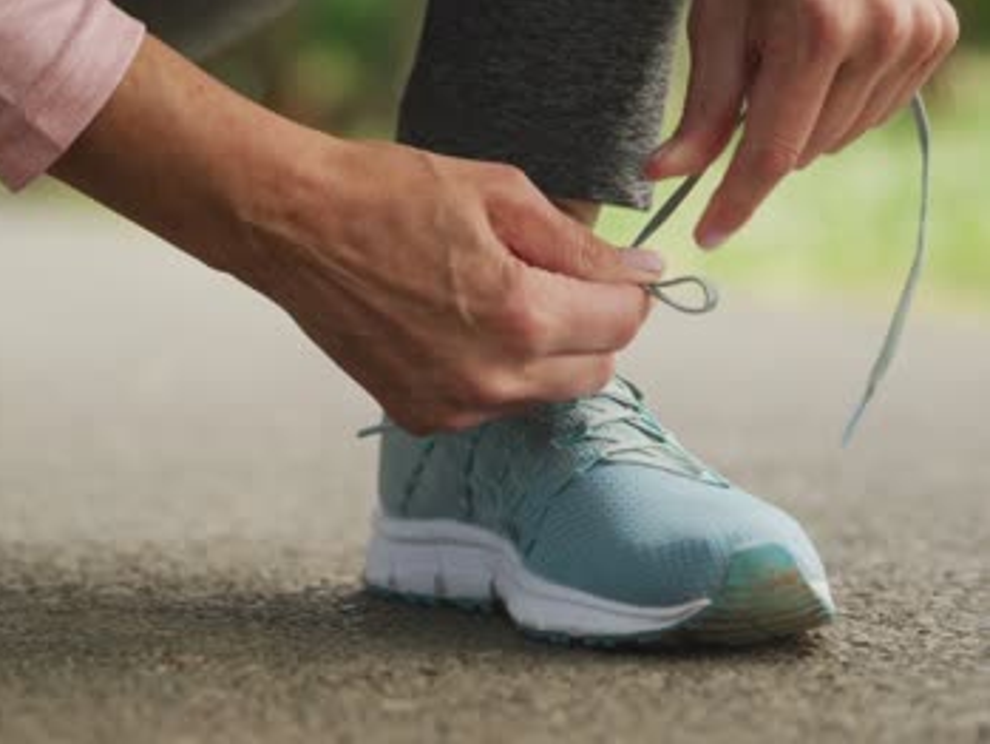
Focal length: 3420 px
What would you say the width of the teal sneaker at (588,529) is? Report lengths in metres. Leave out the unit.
0.11
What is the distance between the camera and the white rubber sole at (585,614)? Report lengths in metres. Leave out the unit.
1.45
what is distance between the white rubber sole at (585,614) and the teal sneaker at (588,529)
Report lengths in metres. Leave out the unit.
0.04
